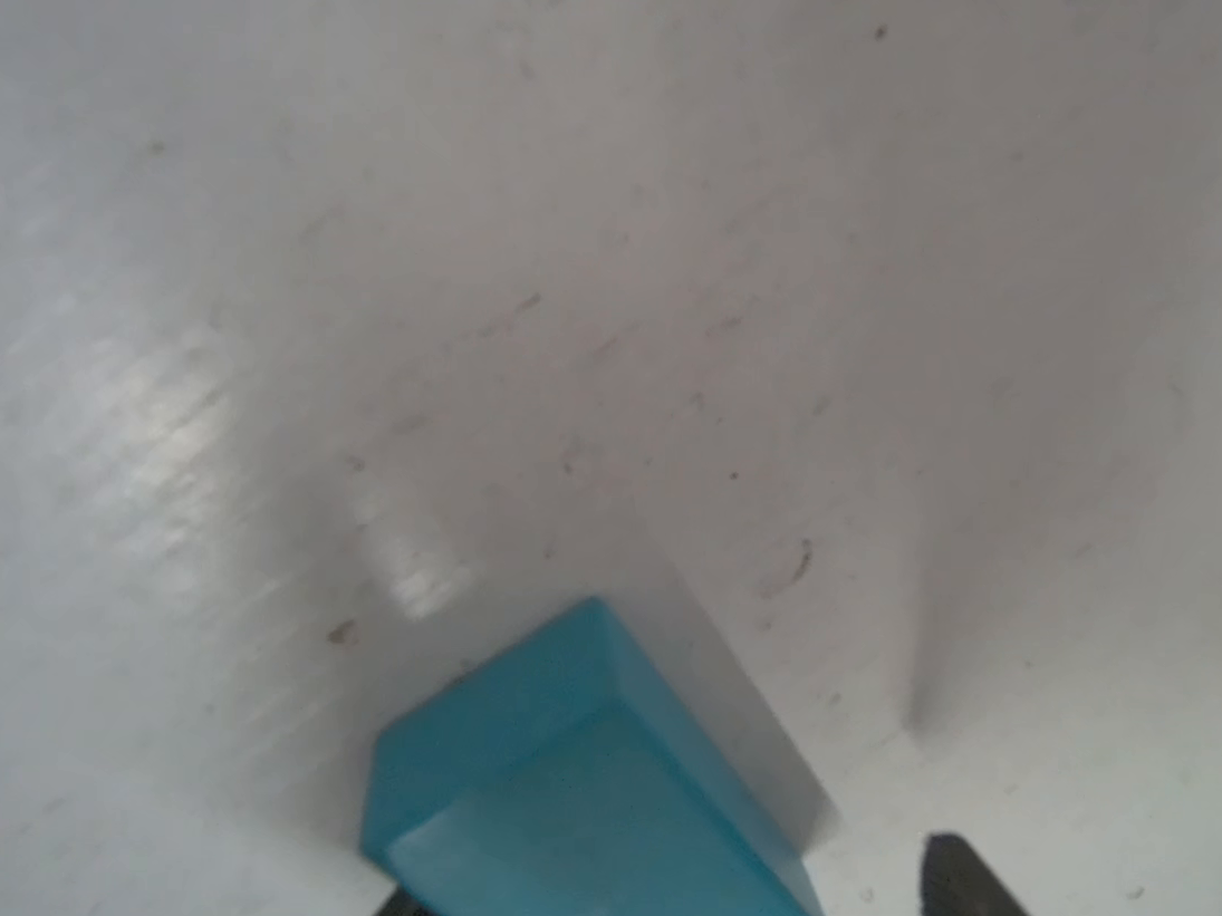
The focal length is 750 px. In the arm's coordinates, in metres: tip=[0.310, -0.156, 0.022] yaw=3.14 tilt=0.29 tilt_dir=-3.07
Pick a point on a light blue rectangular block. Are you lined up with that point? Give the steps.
Light blue rectangular block: at (560, 811)
Where the gripper would land: (639, 836)
Error right in the image ≈ -0.011 m
Error up in the image ≈ 0.021 m
Image right, in the arm's axes = (cos(yaw), sin(yaw)) = (cos(3.14), sin(3.14)) = (-1.000, 0.002)
Image up, in the arm's axes = (-sin(yaw), cos(yaw)) = (-0.002, -1.000)
Move = error right * image right + error up * image up = -0.011 * (-1.000, 0.002) + 0.021 * (-0.002, -1.000) = (0.011, -0.021) m
New position = tip + move = (0.310, -0.156) + (0.011, -0.021) = (0.321, -0.177) m
Length of the move = sqrt(0.011^2 + (-0.021)^2) = 0.024 m
Lined up (within 0.02 m)? 0.024 >= 0.02, so no
